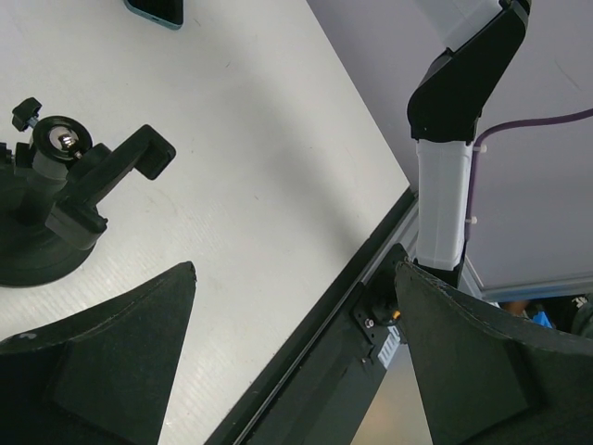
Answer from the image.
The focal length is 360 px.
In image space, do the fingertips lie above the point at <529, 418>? yes
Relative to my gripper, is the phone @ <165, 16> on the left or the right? left
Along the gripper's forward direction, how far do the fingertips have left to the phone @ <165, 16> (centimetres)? 41.4
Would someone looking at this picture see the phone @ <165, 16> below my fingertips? no
